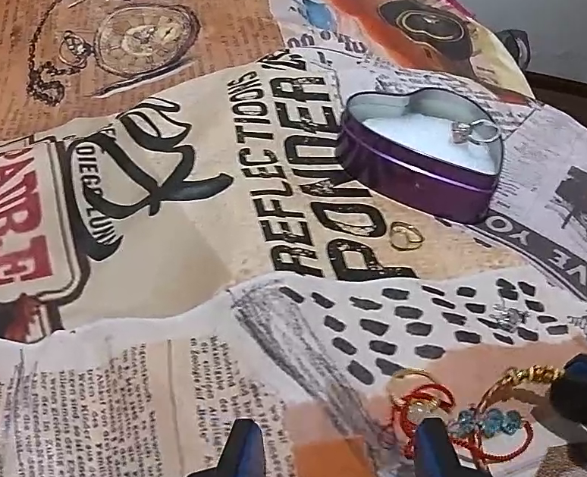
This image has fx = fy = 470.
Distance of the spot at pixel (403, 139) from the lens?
0.262 metres

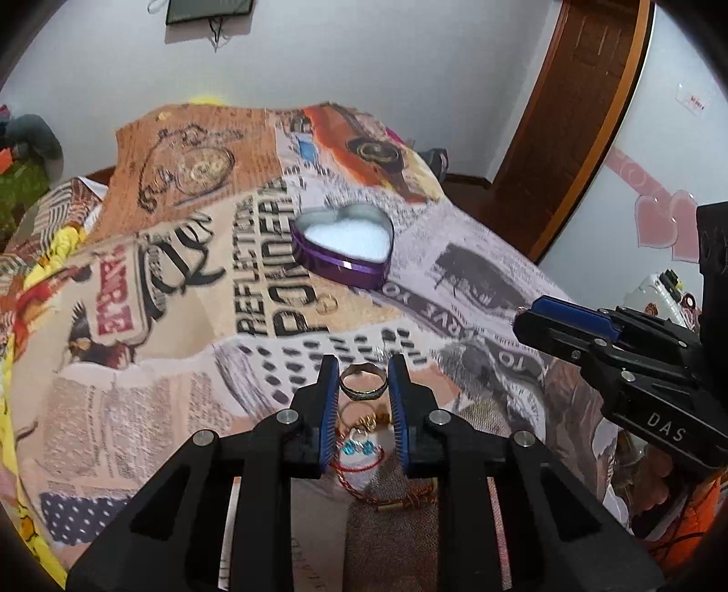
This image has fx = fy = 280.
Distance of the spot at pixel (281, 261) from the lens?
0.260 metres

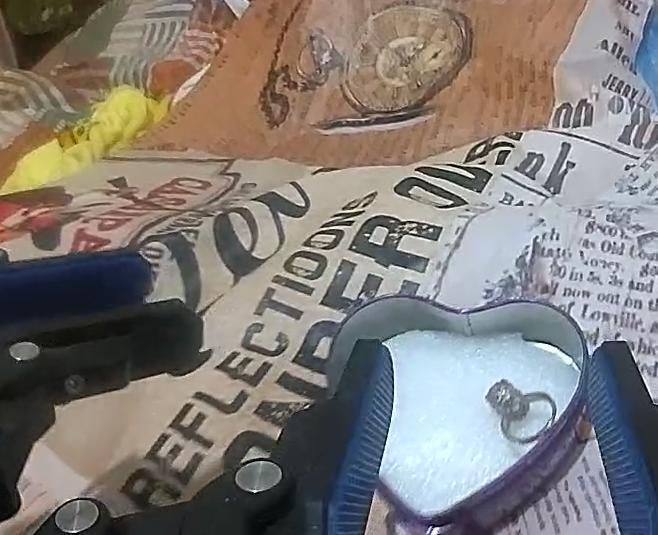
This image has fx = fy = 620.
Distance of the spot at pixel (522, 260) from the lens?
0.284 metres

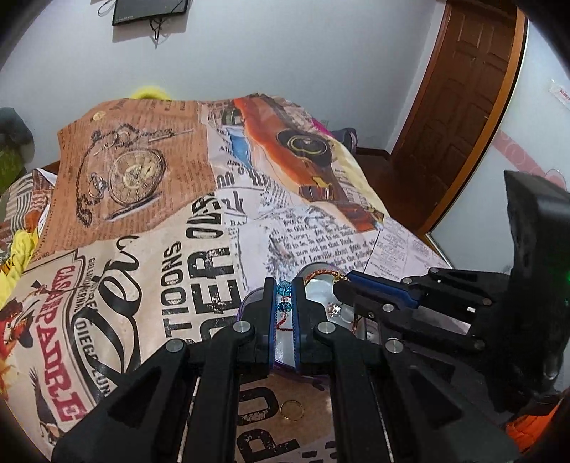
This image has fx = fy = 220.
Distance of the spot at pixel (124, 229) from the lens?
0.290 metres

